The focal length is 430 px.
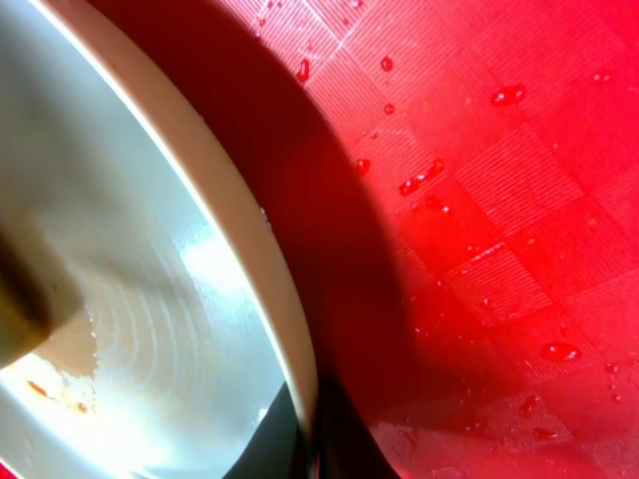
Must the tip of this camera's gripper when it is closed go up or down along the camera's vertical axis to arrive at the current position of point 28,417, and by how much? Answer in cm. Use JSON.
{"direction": "down", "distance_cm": 3.3}

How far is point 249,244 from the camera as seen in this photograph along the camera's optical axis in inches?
3.02

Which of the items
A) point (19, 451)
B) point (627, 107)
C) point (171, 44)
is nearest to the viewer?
point (627, 107)

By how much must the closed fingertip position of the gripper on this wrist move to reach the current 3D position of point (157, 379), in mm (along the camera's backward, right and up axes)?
(-26, -44, -5)

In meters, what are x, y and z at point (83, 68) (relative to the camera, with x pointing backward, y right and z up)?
(-0.082, -0.046, 0.033)

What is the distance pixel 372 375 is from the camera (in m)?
0.091

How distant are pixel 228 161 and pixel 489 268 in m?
0.049

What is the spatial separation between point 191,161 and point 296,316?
0.035 m

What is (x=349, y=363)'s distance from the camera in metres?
0.092

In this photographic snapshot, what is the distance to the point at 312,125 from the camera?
72mm

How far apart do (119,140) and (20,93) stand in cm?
2.9

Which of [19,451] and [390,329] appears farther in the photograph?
[19,451]

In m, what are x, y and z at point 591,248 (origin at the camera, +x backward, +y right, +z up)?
(-0.062, 0.039, -0.001)

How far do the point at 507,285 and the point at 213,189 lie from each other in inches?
2.01

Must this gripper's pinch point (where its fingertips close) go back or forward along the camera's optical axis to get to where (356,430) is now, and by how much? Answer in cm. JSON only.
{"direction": "back", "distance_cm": 2.7}

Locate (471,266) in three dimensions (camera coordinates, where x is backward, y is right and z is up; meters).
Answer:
(-0.071, 0.025, -0.004)

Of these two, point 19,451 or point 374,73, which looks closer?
point 374,73

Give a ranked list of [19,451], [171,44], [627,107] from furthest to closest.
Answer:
1. [19,451]
2. [171,44]
3. [627,107]

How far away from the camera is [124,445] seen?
0.471ft

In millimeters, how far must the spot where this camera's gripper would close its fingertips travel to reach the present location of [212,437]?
43

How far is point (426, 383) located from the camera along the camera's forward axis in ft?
0.280

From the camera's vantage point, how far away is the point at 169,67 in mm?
79

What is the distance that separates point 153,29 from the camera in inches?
3.03

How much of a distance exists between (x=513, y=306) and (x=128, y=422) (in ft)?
0.409

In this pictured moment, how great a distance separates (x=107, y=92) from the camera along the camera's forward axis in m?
0.082

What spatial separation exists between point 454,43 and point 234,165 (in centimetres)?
4.3
